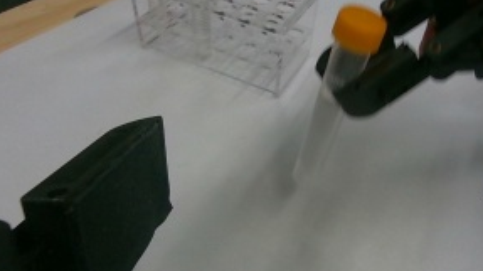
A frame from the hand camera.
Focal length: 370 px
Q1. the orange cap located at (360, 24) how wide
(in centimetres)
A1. 2.0 centimetres

